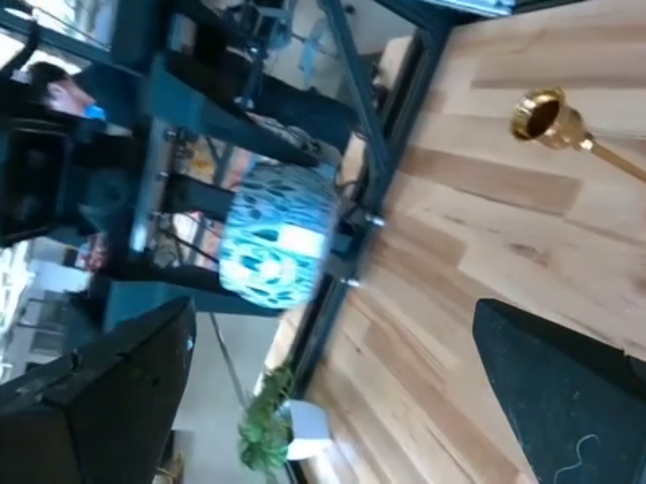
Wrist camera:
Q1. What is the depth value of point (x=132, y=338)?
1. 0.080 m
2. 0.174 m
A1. 1

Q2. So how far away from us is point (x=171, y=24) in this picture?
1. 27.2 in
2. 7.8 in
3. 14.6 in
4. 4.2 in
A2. 2

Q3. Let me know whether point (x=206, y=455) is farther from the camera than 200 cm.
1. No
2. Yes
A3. 2

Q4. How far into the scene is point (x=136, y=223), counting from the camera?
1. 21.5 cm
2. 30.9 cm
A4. 1

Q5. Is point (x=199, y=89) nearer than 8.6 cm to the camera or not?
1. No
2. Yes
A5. 1

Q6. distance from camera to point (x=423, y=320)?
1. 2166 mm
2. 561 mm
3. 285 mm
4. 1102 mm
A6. 2

